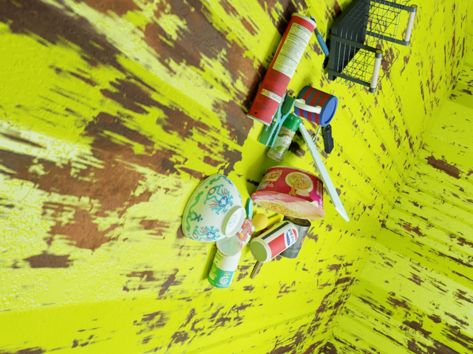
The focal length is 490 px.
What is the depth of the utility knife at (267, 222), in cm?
128.5
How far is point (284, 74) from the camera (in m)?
0.922
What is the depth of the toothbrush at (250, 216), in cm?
116.6
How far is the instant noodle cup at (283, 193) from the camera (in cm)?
114.0
